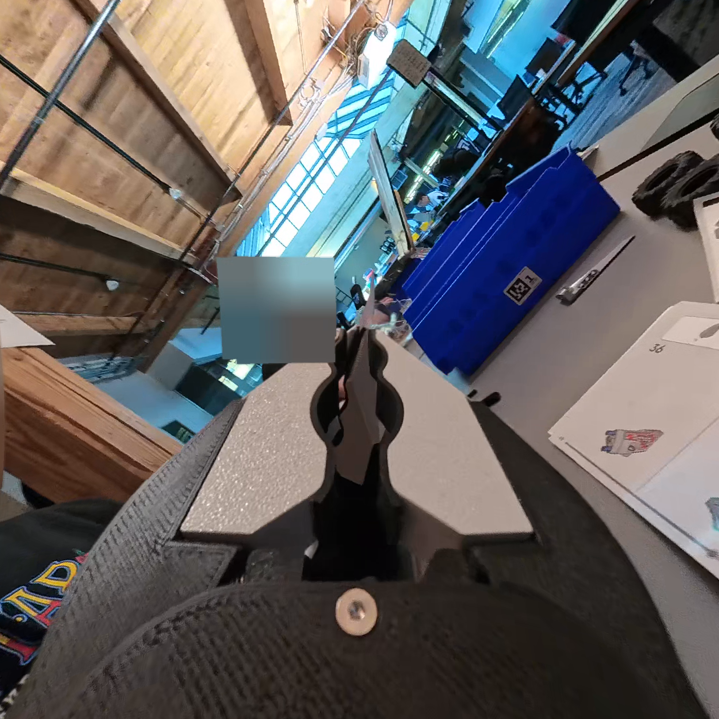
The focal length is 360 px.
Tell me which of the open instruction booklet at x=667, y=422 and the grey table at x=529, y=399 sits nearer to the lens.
the open instruction booklet
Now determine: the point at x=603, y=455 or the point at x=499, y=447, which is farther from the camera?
the point at x=603, y=455
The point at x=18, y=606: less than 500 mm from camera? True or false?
true
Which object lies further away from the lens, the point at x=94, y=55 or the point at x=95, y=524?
the point at x=94, y=55
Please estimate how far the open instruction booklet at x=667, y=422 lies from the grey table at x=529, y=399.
132 mm
